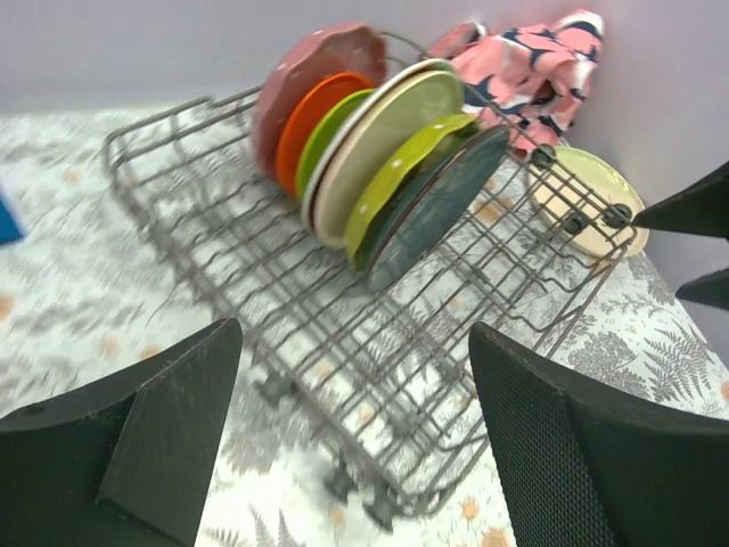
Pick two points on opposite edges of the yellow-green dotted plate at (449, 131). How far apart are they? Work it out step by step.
Physical span ≈ 15.7 cm
Edge pixels: (346, 245), (459, 114)
Apparent span = sqrt((459 - 346)^2 + (245 - 114)^2) = 173 px
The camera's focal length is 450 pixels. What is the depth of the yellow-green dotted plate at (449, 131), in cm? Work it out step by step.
Depth = focal length * physical span / apparent span = 450 * 15.7 / 173 = 40.8 cm
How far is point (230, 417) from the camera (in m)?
0.41
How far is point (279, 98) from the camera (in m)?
0.41
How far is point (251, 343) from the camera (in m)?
0.44
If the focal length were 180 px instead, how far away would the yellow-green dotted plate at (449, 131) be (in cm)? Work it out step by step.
Depth = focal length * physical span / apparent span = 180 * 15.7 / 173 = 16.3 cm
